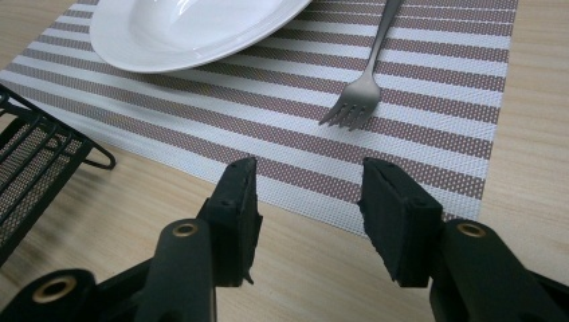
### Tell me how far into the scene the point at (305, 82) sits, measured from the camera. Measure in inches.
About 7.9 inches.

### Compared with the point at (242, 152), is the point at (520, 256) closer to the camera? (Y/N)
Y.

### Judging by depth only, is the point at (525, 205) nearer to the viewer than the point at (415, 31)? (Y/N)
Y.

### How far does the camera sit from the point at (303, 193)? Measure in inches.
About 6.3 inches.

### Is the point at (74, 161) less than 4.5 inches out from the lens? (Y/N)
N.

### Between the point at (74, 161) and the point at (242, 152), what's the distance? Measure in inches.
About 3.9 inches.

